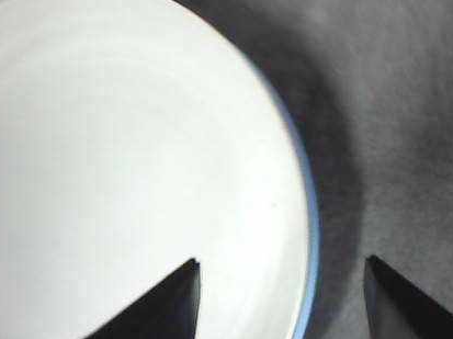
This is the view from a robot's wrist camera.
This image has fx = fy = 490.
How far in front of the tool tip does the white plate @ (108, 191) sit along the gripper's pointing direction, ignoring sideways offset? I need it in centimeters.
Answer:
10.2
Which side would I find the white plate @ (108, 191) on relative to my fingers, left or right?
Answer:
left
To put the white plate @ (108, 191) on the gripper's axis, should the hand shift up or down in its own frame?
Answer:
down
